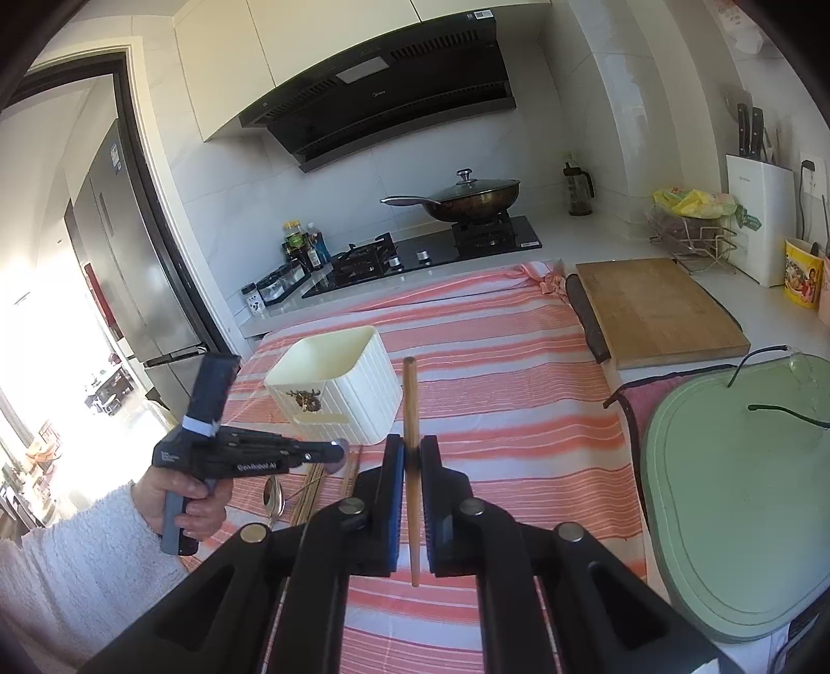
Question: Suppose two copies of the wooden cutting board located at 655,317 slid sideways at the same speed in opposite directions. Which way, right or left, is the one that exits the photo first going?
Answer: Right

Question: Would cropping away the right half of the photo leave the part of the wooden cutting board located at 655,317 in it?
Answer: No

